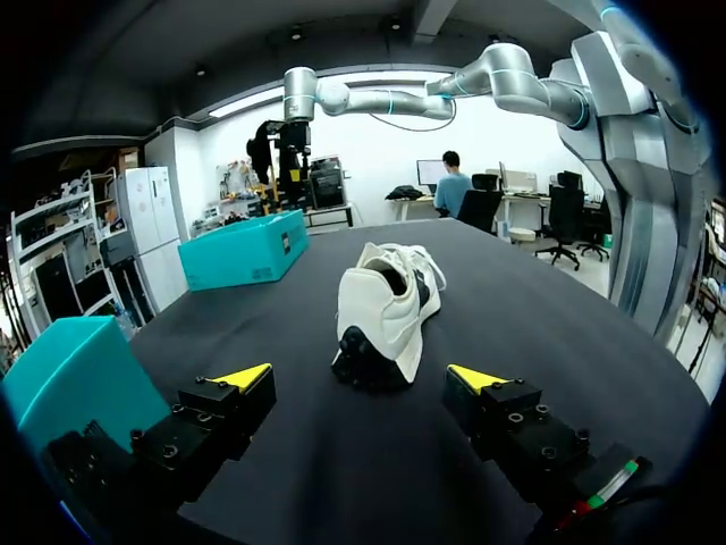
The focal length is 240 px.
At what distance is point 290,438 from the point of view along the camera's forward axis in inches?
6.77

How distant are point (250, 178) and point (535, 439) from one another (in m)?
3.738

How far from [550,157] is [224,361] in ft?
15.652

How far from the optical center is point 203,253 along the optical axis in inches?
20.60

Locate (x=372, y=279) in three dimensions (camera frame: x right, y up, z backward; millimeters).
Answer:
(10, -1, -199)

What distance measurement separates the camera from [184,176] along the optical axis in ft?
8.328

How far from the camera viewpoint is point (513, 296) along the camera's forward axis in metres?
0.348

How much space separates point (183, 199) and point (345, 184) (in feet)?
7.724

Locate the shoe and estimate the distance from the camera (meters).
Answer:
(386, 309), 0.201 meters

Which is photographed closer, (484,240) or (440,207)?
(484,240)

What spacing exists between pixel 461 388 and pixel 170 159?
392.3 cm

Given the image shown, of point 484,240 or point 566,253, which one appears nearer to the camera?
point 484,240

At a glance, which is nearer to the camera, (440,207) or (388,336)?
(388,336)

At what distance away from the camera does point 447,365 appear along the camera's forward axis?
24.0 cm

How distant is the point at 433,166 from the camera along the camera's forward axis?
9.496ft

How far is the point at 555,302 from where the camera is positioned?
305 mm

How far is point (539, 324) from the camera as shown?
0.267 meters

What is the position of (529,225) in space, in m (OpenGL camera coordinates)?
(2.627, 0.824, -3.006)
